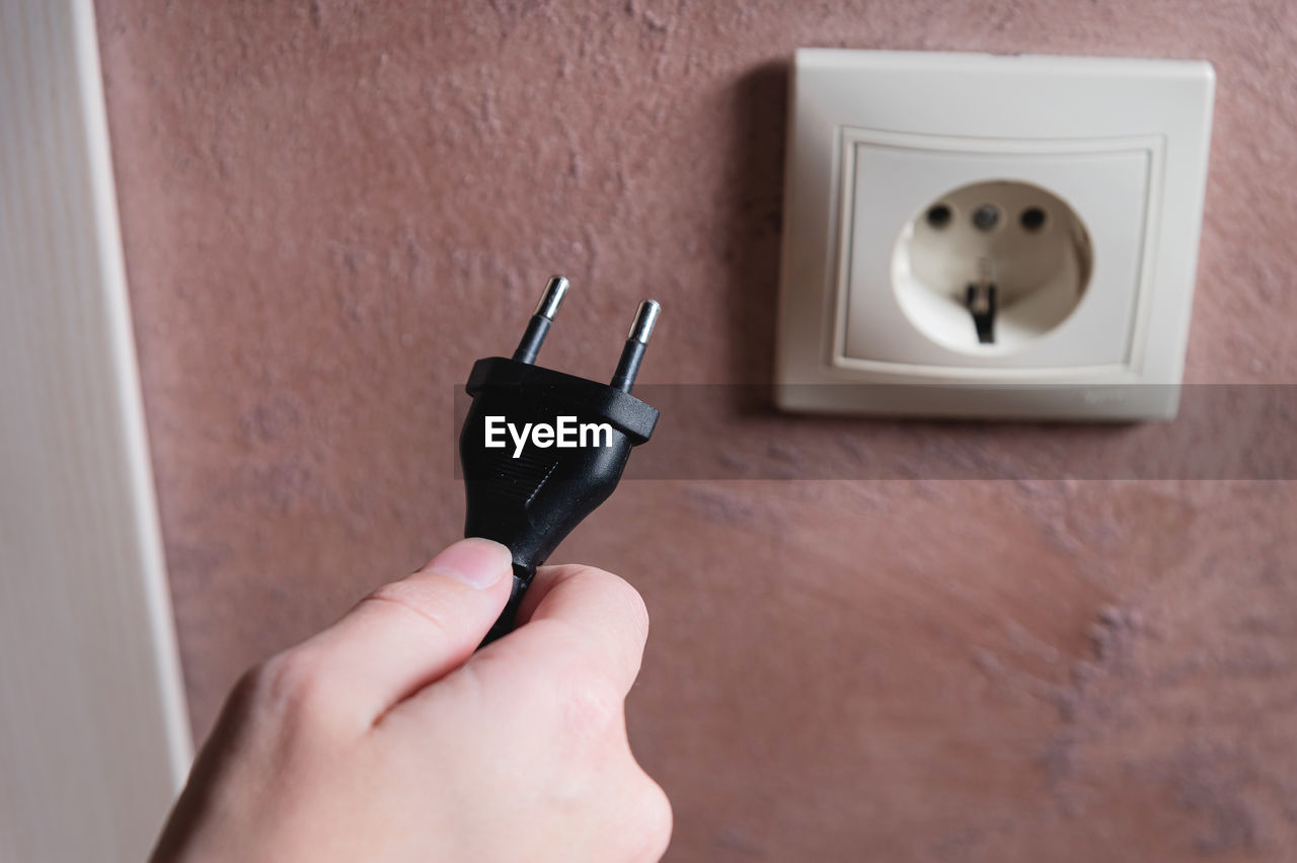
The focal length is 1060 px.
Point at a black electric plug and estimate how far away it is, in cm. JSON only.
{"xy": [545, 445], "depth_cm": 17.2}
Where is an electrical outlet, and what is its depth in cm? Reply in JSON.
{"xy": [991, 232], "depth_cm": 22.9}
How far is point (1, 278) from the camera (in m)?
0.24
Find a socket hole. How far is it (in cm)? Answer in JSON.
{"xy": [992, 265], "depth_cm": 23.2}
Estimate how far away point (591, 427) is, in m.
0.17
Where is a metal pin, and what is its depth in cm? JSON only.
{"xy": [635, 346], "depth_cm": 18.0}
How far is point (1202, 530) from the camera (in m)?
0.25
